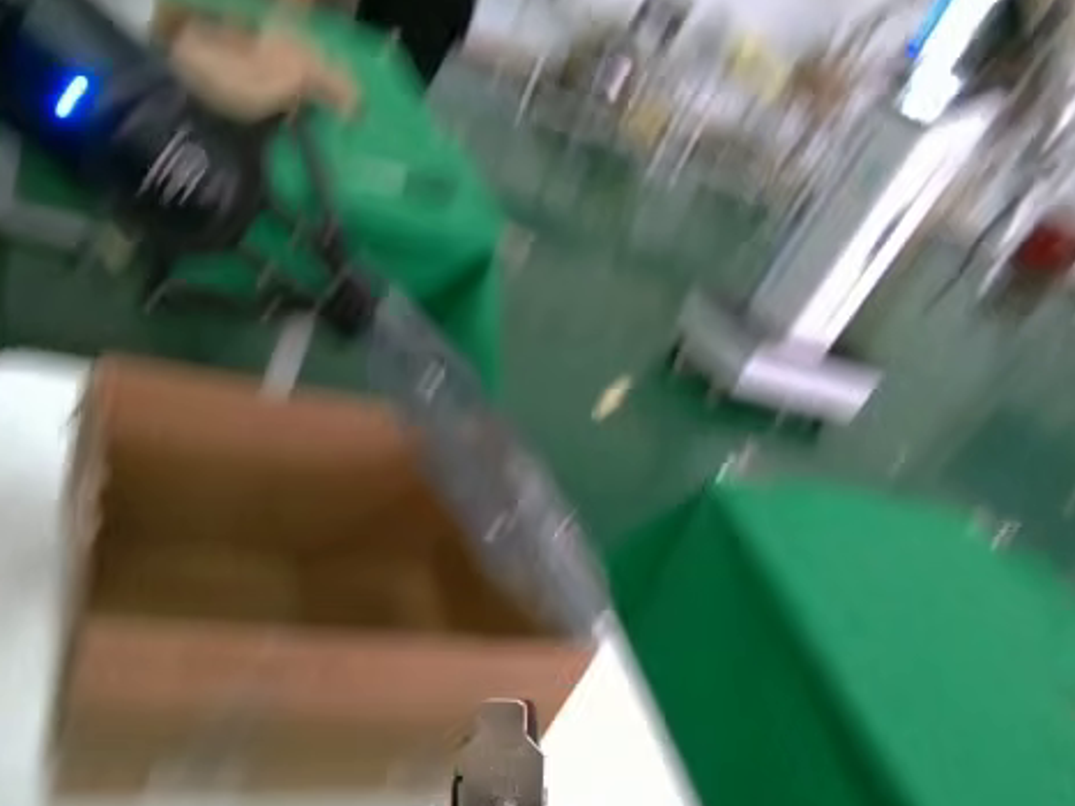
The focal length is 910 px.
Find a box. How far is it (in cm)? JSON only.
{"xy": [284, 671], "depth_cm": 50.1}
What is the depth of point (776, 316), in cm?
311.0
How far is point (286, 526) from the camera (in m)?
0.738
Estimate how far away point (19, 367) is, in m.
0.837
